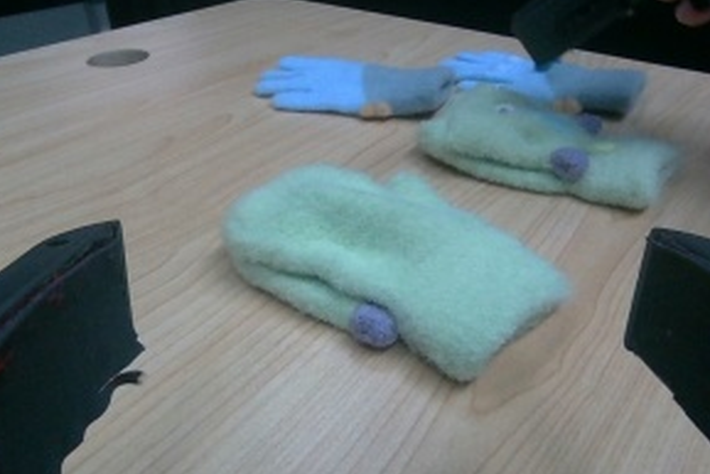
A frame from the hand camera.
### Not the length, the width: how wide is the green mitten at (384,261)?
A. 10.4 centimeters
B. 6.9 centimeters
A

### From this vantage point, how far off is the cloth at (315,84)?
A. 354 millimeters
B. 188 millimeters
A

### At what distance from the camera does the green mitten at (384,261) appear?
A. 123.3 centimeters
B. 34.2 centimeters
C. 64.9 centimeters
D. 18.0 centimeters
D

